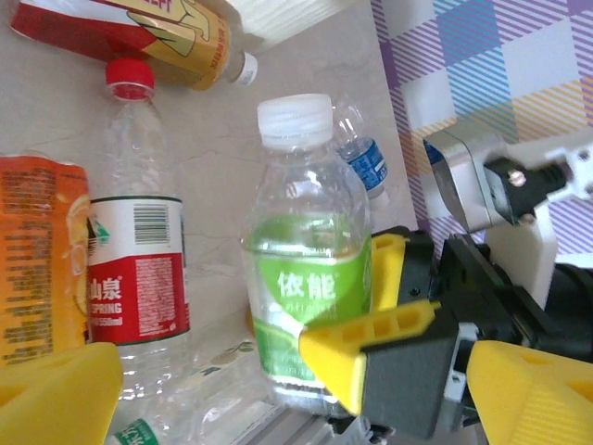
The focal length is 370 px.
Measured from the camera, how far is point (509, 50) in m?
0.571

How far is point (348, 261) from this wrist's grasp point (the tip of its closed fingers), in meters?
0.070

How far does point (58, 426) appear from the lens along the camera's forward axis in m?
0.070

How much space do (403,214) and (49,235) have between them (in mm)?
533

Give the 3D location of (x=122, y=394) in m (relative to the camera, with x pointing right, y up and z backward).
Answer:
(-0.103, -0.104, -0.221)

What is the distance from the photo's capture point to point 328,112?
15.1 cm

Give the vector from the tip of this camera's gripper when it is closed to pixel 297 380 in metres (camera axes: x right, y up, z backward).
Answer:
(0.003, -0.043, -0.088)

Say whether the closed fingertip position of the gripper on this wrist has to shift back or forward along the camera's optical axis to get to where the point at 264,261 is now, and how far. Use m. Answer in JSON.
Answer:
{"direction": "forward", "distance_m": 0.071}

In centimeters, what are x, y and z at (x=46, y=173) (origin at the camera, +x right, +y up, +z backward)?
(-12.9, 2.6, -19.0)

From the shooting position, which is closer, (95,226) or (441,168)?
(441,168)

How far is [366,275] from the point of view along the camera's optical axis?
0.548 ft

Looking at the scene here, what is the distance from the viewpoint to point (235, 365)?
0.288 m

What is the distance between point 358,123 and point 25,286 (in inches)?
18.32

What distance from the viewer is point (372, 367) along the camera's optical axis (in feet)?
0.479

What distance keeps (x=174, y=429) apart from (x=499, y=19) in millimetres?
698

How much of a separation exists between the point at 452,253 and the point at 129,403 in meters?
0.225

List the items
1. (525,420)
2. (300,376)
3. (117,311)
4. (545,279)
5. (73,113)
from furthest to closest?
(73,113)
(117,311)
(300,376)
(545,279)
(525,420)

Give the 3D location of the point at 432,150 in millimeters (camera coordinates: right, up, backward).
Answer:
(64, 33, -164)

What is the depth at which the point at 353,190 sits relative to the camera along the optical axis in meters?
0.159

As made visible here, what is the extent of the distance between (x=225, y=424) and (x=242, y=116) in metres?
0.294

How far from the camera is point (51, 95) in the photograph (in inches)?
9.92

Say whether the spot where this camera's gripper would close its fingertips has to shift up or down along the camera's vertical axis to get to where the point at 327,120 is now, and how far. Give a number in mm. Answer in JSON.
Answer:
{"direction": "up", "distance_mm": 78}

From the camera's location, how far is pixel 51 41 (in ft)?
0.786

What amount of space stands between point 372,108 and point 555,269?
0.454 m

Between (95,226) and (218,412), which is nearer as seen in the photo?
(95,226)

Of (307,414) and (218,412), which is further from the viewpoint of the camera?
(307,414)

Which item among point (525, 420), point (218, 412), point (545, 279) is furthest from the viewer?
point (218, 412)
